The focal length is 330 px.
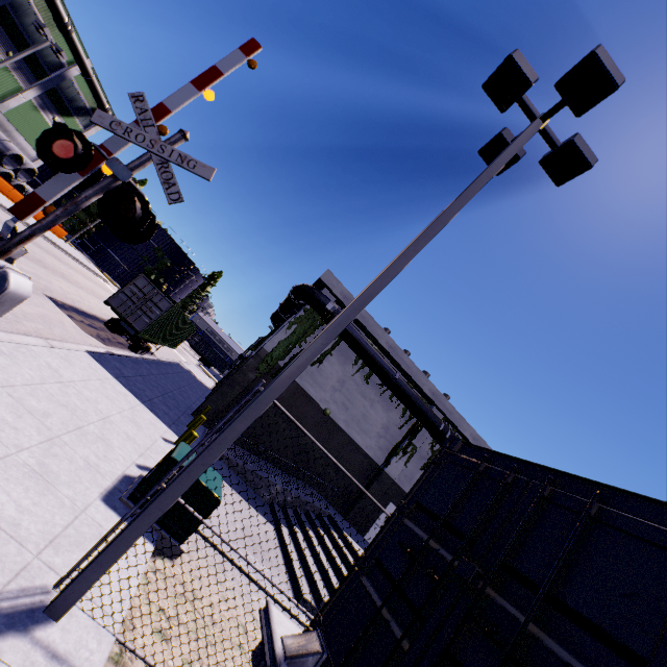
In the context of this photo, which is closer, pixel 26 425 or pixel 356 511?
pixel 26 425

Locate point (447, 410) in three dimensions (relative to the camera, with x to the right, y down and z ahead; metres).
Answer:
(7.04, 4.73, 20.58)

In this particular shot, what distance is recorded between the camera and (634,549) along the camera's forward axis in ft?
6.70

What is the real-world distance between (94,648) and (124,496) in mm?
2837

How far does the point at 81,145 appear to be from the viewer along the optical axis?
5164 millimetres

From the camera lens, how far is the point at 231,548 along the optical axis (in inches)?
162

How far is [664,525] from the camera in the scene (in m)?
2.03

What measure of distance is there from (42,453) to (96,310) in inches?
766

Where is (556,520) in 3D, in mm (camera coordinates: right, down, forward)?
(1673, 1407, 2508)

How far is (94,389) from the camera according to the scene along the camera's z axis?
912 centimetres

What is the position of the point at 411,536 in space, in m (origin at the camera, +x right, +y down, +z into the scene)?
(0.80, 2.08, 3.42)

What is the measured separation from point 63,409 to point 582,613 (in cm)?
856

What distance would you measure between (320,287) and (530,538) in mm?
18215

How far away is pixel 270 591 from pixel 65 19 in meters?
44.6

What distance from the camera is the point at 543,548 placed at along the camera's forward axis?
242 cm

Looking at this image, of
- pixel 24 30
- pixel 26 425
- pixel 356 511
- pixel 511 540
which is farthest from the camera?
pixel 24 30

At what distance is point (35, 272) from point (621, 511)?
72.0 ft

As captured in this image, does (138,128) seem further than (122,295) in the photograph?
No

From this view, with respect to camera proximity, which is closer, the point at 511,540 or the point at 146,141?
the point at 511,540

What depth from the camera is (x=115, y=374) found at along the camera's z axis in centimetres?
1183

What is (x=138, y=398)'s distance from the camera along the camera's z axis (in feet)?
38.4

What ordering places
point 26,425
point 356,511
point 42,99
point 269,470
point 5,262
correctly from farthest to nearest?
point 42,99 → point 356,511 → point 269,470 → point 26,425 → point 5,262

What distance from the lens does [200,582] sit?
6.09m
